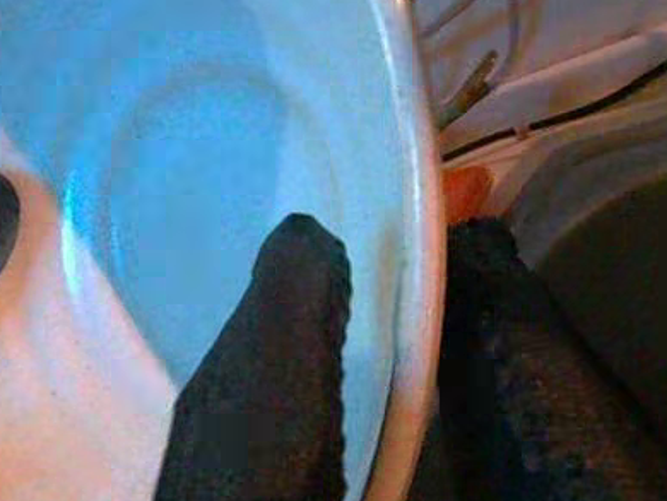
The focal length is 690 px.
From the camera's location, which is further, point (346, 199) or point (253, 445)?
point (346, 199)

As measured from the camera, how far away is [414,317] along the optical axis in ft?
0.230

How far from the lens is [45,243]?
0.574 ft

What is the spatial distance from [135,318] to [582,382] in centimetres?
12.2

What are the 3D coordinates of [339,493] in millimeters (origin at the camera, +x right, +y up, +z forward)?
(0, -22, 63)

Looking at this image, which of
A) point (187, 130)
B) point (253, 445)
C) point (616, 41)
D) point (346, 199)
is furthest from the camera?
point (616, 41)

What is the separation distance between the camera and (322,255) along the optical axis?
8.5 cm

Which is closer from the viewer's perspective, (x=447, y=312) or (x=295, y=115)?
(x=447, y=312)

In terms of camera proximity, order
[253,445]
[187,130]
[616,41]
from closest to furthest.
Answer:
[253,445] → [187,130] → [616,41]

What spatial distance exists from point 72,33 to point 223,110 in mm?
46

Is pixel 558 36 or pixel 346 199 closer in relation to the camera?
pixel 346 199

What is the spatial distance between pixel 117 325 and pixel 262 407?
0.375ft

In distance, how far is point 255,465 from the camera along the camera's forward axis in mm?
59

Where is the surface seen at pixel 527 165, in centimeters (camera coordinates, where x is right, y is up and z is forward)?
(12.0, 5.3, 41.8)

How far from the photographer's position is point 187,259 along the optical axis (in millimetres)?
153

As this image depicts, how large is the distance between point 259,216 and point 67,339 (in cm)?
6.8

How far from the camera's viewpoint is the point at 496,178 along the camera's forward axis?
43.8 cm

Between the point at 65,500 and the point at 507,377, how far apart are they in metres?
0.129

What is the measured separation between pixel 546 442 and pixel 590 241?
0.997 feet

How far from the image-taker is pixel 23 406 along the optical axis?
16.9 cm

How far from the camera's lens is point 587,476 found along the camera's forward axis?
0.192ft

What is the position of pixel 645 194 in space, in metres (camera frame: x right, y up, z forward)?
(0.160, 0.029, 0.347)

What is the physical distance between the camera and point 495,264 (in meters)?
0.081
